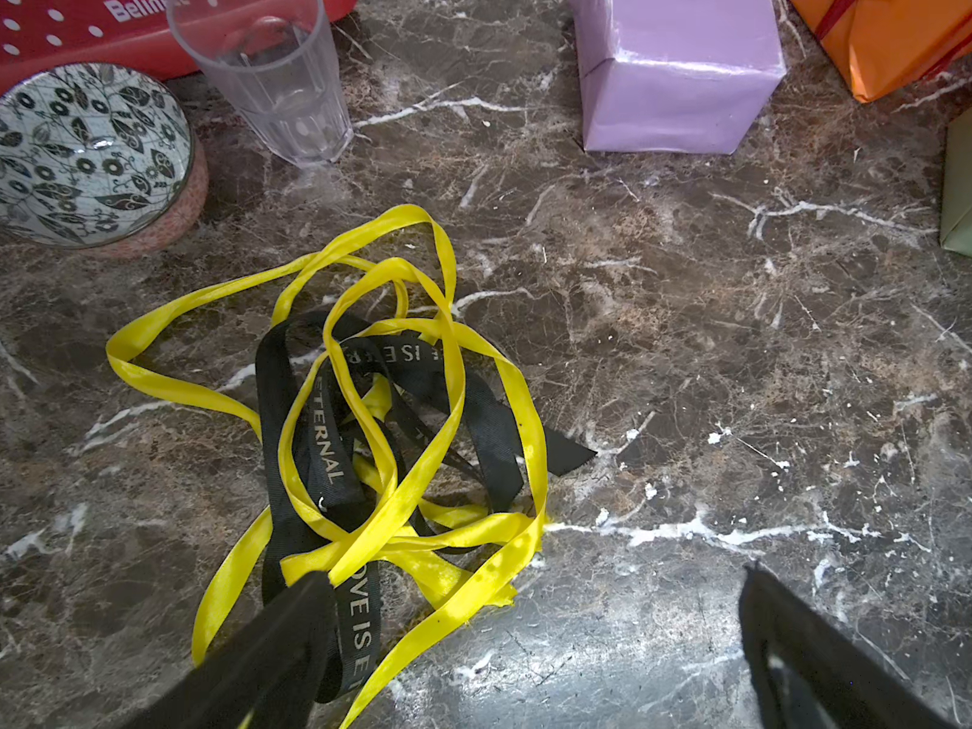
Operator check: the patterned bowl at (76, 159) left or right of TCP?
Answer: Compared with the jaws, the patterned bowl at (76, 159) is off to the left.
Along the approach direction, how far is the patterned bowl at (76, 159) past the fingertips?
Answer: The approach depth from the fingertips to the patterned bowl at (76, 159) is about 238 millimeters.
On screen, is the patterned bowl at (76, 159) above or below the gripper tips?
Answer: In the 2D image, the patterned bowl at (76, 159) is above the gripper tips.
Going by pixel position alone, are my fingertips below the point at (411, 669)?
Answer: No.
